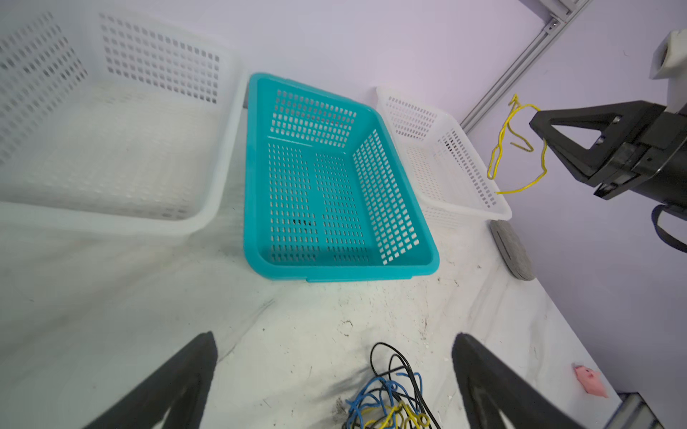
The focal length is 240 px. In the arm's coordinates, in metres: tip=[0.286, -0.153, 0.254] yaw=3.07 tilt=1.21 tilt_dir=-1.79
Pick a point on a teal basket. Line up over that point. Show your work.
Teal basket: pixel (337, 225)
Spot straight below the gripper: (253, 406)
Error right in the picture ≈ 0.093 m
Error up in the picture ≈ 0.244 m
Picture right, in the arm's axes = (cos(yaw), sin(yaw)) = (cos(3.07), sin(3.07)) = (-0.997, 0.072)
Picture up, in the arm's axes = (-sin(yaw), cos(yaw)) = (-0.072, -0.997)
Move = error right × picture right + error up × picture up = 0.093 × (-0.997, 0.072) + 0.244 × (-0.072, -0.997) = (-0.110, -0.237) m
Goal = tip + move = (0.286, -0.153) + (-0.110, -0.237) = (0.176, -0.390) m
Length of the move = √((-0.110)² + (-0.237)²) = 0.261 m
Lined up before the move (within 0.02 m)? 0.261 ≥ 0.02, so no
